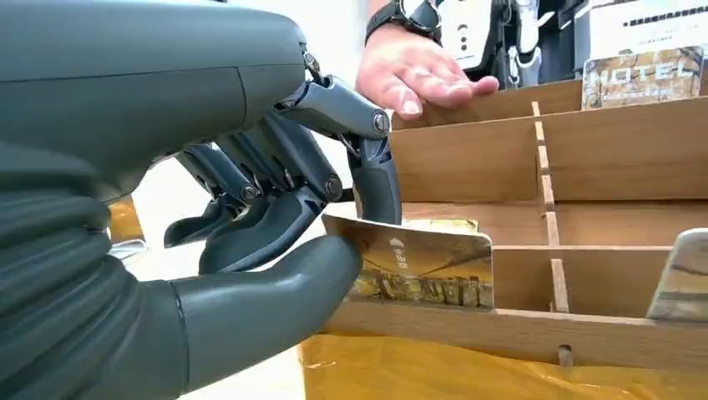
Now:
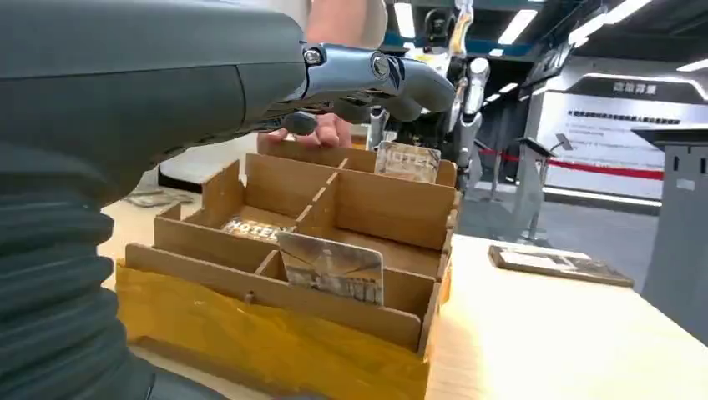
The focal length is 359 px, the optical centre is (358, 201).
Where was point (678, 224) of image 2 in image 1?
out of view
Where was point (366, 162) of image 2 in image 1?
[562, 100]
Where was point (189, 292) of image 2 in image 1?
[440, 358]
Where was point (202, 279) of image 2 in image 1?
[458, 334]
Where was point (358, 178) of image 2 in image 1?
[578, 122]
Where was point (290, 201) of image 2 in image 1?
[463, 182]
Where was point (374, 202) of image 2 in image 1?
[612, 151]
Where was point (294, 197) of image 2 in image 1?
[468, 176]
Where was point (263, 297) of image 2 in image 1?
[598, 349]
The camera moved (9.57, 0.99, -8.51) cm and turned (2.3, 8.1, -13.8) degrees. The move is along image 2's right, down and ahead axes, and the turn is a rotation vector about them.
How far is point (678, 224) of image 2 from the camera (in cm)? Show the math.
Match in image 1: out of view, so can't triangulate
Depth by eye ≈ 110.0 cm
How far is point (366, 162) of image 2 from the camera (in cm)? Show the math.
Match in image 1: (562, 100)
Lens distortion: small
With the camera's turn undone = (562, 100) rotated by (-2.3, -8.1, 13.8) degrees = (513, 163)
Disparity in x = 513 − 366 = 147 px
Pixels from centre = 513 − 358 = 155 px
Depth = (focal length × move right − pixels from centre × move ahead) ÷ disparity = (359 × 9.57 − 155 × (-8.51)) ÷ 147 = (3435.63 − (-1319.05)) ÷ 147 = 4754.68 ÷ 147 = 32.3 cm
